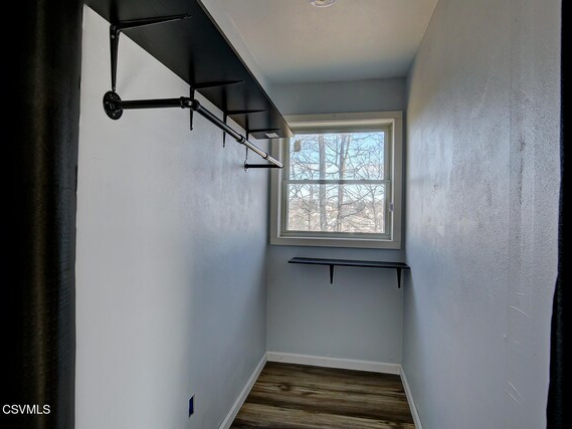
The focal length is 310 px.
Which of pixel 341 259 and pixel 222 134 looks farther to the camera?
pixel 341 259

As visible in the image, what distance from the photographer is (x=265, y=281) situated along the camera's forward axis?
300 cm

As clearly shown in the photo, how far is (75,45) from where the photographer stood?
0.70 metres

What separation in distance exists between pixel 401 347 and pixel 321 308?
0.78 metres

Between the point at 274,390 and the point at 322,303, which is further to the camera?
the point at 322,303

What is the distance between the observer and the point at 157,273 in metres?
1.27

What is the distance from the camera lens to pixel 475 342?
1.13 m

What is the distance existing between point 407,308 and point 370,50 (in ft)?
6.82

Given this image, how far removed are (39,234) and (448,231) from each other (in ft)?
5.04

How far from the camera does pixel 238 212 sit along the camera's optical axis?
222 cm

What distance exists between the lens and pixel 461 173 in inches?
51.6

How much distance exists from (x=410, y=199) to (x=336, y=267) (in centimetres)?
92

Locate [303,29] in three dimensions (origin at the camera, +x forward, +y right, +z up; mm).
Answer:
(2040, 111, 1217)

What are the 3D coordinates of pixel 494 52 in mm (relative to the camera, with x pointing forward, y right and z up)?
(992, 661, 515)

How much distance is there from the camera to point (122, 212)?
105 cm

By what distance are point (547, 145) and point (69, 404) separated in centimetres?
125

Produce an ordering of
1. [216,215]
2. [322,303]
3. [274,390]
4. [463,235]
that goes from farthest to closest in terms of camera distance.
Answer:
[322,303], [274,390], [216,215], [463,235]

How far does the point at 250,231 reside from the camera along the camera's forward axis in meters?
2.50

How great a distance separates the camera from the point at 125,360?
109 cm

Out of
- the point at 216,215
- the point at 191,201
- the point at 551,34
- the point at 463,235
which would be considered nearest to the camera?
the point at 551,34

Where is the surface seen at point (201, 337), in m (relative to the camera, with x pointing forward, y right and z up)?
(1.68, -0.46, -0.67)

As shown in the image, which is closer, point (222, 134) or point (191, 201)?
point (191, 201)

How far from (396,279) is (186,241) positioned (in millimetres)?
2057
